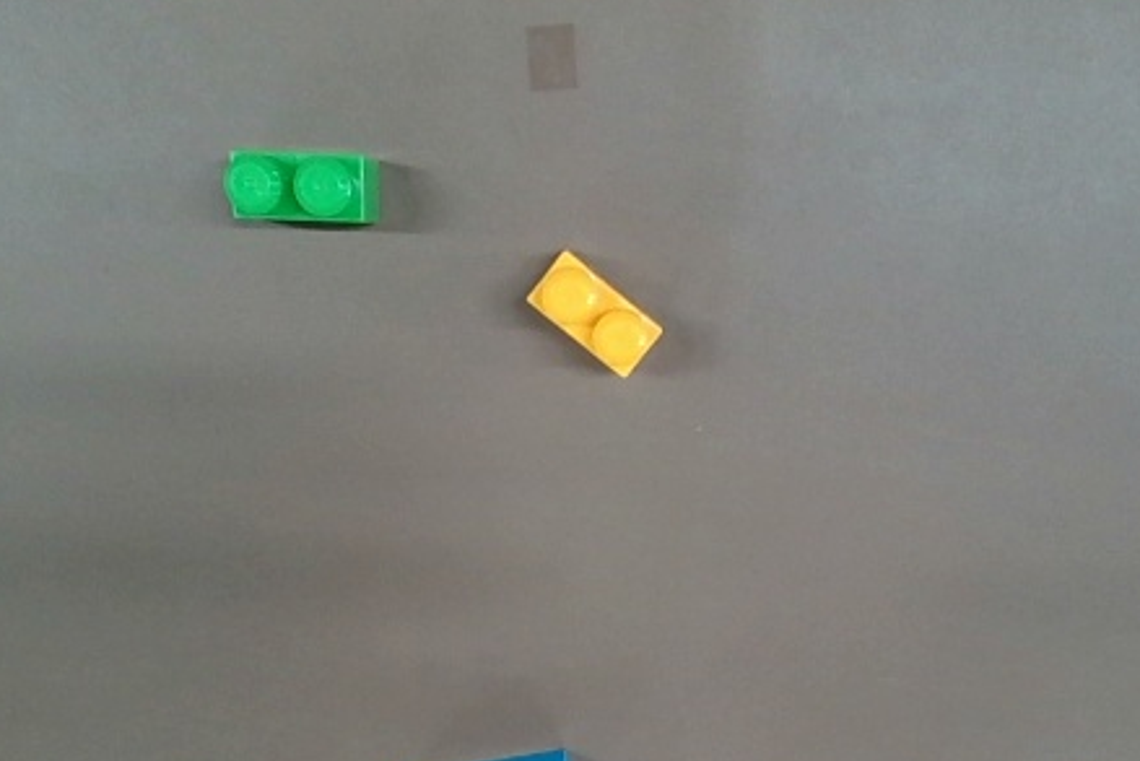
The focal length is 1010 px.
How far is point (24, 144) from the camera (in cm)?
50.2
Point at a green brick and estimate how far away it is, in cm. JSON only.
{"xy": [312, 188], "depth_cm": 46.3}
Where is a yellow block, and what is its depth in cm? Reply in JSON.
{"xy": [572, 294], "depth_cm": 48.5}
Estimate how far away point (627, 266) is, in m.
0.523
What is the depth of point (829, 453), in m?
0.551
